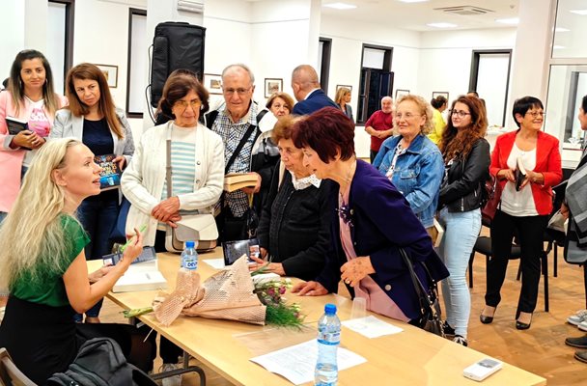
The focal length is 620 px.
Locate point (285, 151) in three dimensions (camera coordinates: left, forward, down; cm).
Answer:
(4, 289, -20)

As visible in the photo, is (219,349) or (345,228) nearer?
(219,349)

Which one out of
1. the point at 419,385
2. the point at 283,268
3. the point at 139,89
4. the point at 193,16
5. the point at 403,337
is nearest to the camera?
the point at 419,385

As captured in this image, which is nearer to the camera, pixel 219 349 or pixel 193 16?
pixel 219 349

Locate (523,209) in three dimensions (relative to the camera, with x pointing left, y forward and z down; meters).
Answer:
(-1.72, 4.61, 0.13)

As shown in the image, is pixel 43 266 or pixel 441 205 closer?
pixel 43 266

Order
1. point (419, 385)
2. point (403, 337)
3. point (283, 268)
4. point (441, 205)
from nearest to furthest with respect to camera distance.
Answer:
point (419, 385), point (403, 337), point (283, 268), point (441, 205)

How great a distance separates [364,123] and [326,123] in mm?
13711

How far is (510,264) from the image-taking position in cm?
692

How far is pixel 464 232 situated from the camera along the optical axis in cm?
420

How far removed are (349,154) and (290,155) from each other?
1.64 feet

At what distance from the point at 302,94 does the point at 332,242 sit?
1.96 m

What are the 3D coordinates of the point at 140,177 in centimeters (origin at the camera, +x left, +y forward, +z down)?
(86, 345, -9)

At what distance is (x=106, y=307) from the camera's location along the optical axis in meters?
4.64

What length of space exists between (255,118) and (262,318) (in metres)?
1.71

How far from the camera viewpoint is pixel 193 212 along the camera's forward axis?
3.41 m

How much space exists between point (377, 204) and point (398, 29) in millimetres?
14512

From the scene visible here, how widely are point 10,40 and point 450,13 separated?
377 inches

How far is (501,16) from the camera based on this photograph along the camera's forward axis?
43.1 ft

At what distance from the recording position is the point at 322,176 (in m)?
2.49

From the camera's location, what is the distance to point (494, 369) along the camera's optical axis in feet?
6.71

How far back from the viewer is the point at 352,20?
593 inches

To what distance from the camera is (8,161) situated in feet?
14.3
